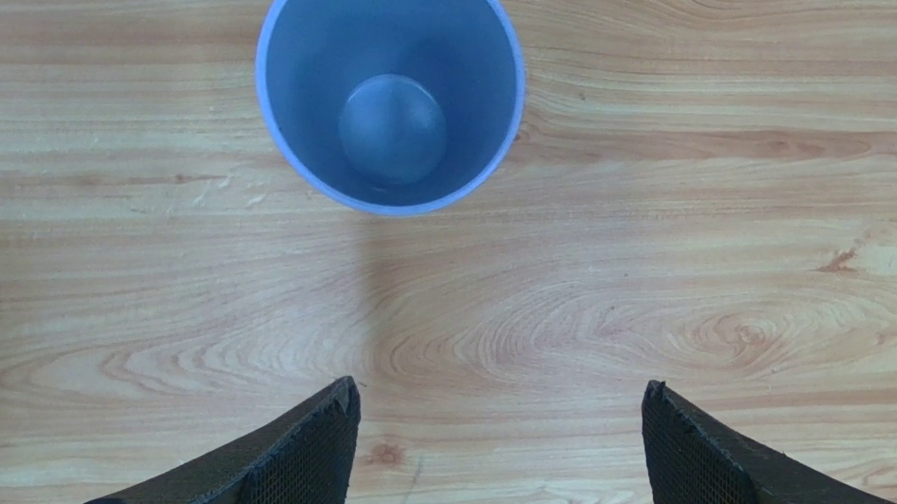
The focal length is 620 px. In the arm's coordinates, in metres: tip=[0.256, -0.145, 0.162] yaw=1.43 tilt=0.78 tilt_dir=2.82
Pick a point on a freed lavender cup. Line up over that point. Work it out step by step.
Freed lavender cup: at (390, 90)
Where the gripper would land: (443, 320)
Error right in the picture ≈ -0.025 m
Error up in the picture ≈ 0.106 m
Picture right, in the arm's axes = (cos(yaw), sin(yaw)) = (cos(1.43), sin(1.43)) = (0.140, 0.990)
Picture up, in the arm's axes = (-sin(yaw), cos(yaw)) = (-0.990, 0.140)
Move = error right × picture right + error up × picture up = -0.025 × (0.140, 0.990) + 0.106 × (-0.990, 0.140) = (-0.108, -0.010) m
New position = tip + move = (0.256, -0.145) + (-0.108, -0.010) = (0.148, -0.155) m
Distance to move = √((-0.108)² + (-0.010)²) = 0.108 m
Lined up before moving (within 0.02 m)? 0.108 ≥ 0.02, so no
